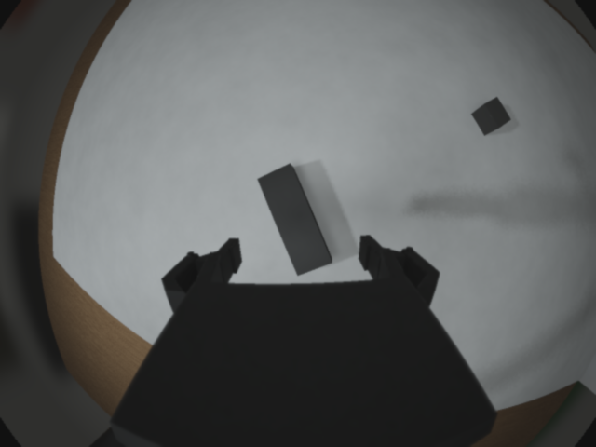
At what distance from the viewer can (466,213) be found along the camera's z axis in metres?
0.211

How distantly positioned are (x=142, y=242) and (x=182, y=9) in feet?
1.589

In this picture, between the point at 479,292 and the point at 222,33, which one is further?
the point at 222,33

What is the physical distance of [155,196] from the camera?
0.276m

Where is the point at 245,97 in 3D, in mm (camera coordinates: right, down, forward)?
(-68, -163, 247)

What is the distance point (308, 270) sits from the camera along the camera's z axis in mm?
224

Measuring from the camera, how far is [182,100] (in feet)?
0.865

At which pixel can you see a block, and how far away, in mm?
[294, 220], 224 mm

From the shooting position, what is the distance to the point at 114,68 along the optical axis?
29.7 centimetres

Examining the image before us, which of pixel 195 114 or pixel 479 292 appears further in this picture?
pixel 195 114

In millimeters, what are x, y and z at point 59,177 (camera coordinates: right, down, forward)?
(-668, -129, 346)

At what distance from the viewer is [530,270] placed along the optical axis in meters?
0.191

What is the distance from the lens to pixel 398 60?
0.699ft

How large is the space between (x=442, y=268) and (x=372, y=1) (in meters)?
0.410

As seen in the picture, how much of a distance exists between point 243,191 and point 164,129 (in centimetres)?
17.2

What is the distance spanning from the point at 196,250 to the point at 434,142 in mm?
324

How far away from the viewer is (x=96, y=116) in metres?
0.306
